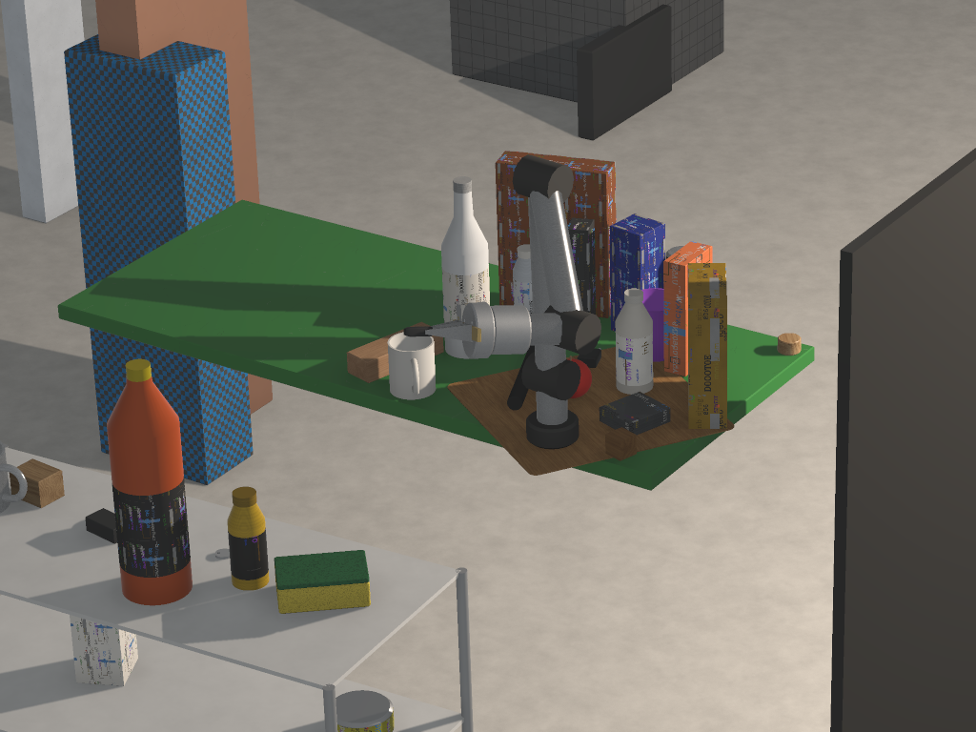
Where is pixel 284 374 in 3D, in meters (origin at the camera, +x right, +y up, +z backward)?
(-0.331, -0.013, -5.355)

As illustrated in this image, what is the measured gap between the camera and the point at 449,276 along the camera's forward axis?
5.313 metres

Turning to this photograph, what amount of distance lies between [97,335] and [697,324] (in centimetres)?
189.3

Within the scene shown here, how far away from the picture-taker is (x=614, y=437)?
16.508 feet

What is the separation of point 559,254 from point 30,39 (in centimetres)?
298.9

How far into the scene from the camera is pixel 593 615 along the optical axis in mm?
6085

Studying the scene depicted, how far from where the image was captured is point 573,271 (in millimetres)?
4850

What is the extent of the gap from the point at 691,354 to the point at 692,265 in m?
0.174

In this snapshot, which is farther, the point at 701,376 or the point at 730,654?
the point at 730,654

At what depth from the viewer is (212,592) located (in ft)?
13.399

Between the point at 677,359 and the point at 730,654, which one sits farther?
the point at 730,654

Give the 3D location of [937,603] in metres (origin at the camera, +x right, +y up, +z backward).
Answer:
(0.706, -0.374, -5.166)

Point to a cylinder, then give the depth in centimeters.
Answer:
[789,344], 533.2 centimeters

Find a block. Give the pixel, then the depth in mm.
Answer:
(620, 443), 5023 mm

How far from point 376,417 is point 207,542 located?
2.625 metres

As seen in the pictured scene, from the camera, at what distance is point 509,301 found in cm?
553.1

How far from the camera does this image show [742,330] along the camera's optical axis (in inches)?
213.84

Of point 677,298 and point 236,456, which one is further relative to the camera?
point 236,456

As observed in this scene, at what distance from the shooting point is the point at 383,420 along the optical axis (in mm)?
6803
